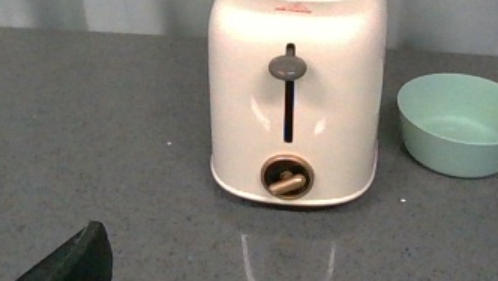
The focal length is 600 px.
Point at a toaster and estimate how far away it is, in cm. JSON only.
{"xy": [296, 60], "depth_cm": 38.2}
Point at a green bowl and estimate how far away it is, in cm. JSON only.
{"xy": [465, 123], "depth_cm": 58.7}
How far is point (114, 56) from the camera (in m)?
0.717
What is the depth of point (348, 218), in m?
0.467
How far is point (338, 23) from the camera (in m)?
0.392
